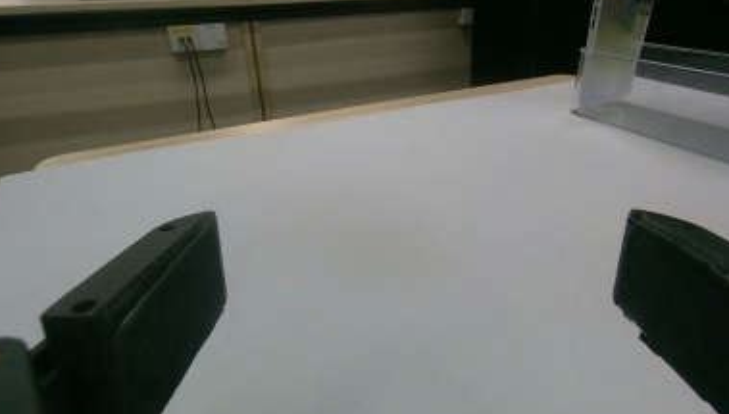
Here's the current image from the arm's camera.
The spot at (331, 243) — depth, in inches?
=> 10.7 in
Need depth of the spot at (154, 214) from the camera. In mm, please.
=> 303 mm
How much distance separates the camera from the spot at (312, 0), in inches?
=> 45.4 in
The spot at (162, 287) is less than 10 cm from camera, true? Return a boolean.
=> true
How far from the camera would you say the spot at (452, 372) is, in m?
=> 0.186 m
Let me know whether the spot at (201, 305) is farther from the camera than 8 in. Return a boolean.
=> false
